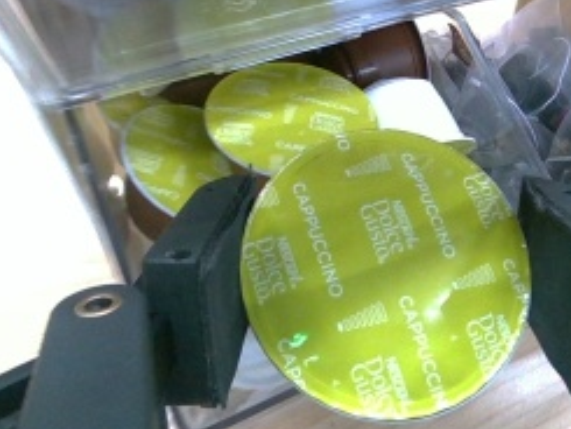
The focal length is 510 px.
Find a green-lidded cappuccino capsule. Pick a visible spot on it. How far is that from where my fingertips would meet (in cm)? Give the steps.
Where the fingertips would meet: at (376, 199), depth ~ 10.8 cm
Green-lidded cappuccino capsule: at (385, 257), depth ~ 8.2 cm
Forward = object depth - fingertip depth = 8.2 - 10.8 = -2.6 cm
Right of the fingertips ~ 0.0 cm
Down from the fingertips ~ 1.0 cm
Total distance = sqrt(forward**2 + right**2 + down**2) = sqrt((-2.6)**2 + 0.0**2 + 1.0**2) = 2.8 cm
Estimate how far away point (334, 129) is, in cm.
15.4
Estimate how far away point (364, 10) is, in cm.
14.7
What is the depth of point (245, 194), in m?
0.093
